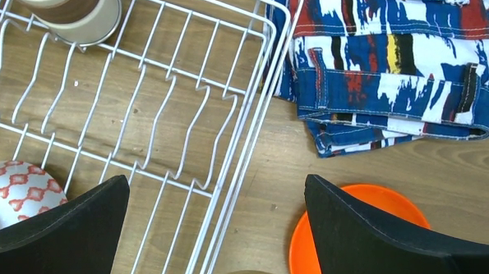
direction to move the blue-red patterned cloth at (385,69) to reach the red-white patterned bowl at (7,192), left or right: left
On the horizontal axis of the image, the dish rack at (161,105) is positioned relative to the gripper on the left.
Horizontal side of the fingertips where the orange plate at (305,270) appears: right
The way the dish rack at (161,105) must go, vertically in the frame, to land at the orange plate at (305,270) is down.
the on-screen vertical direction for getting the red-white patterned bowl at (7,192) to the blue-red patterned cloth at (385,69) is up
